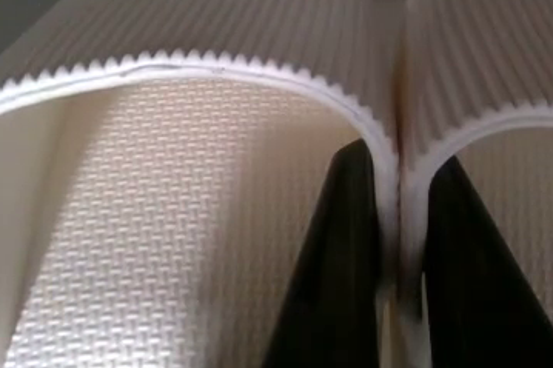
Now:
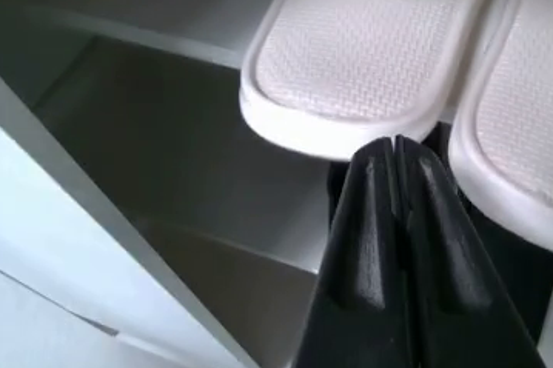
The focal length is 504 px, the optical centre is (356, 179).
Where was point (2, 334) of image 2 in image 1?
out of view
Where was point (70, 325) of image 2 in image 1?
out of view
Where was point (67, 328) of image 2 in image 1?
out of view
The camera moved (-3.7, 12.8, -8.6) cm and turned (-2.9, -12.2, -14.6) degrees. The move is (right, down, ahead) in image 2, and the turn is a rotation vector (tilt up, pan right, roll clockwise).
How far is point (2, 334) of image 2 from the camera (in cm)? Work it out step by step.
Same point in image 1: out of view, so can't triangulate
Estimated depth ~ 80.5 cm
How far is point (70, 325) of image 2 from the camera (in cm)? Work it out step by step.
Same point in image 1: out of view, so can't triangulate
Estimated depth ~ 80.6 cm
